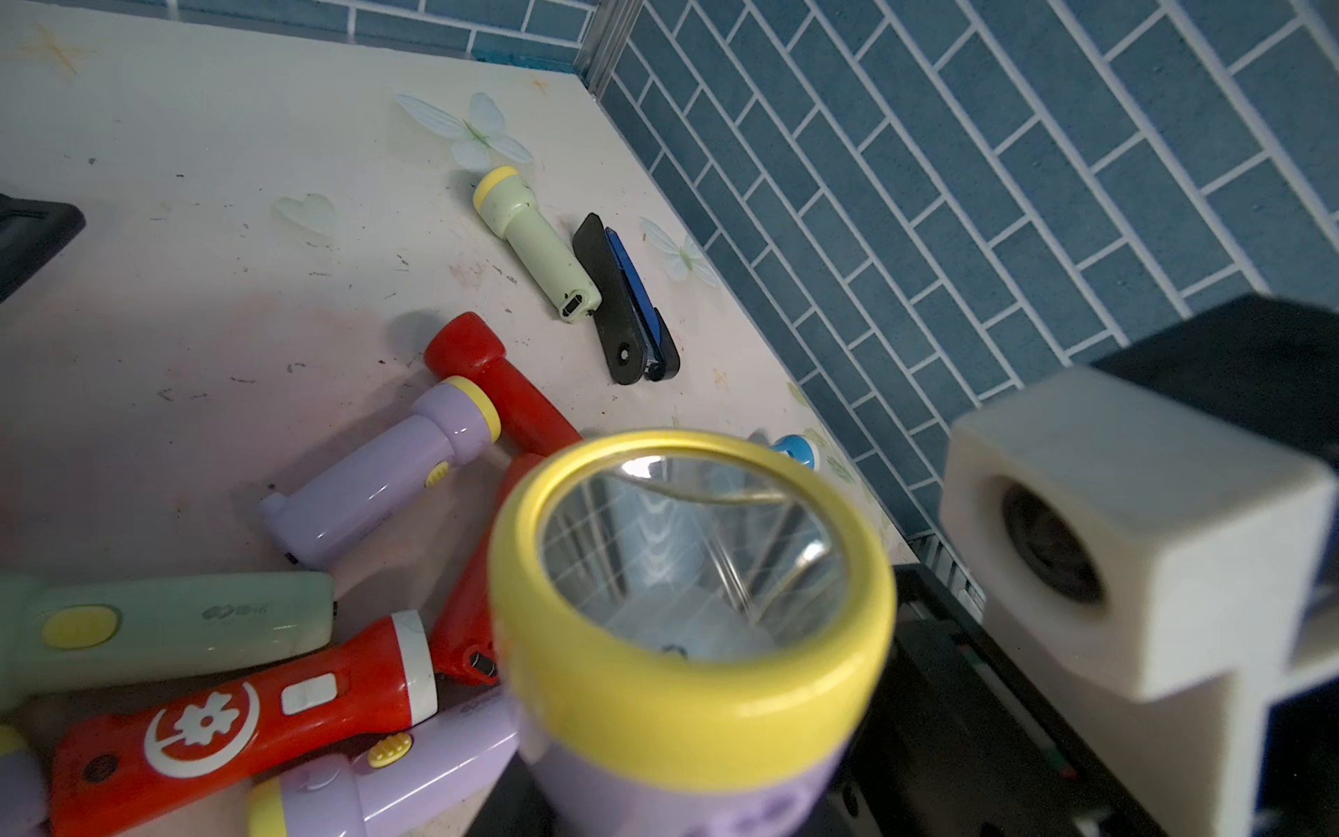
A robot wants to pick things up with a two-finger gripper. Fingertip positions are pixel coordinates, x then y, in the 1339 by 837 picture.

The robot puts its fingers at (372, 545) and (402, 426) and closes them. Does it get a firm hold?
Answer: No

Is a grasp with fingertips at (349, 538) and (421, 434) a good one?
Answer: No

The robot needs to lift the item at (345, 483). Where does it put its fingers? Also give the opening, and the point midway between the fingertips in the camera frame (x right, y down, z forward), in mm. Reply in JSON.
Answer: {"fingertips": [[353, 439], [425, 521]], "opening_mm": 58, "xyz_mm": [-149, 17, 264]}

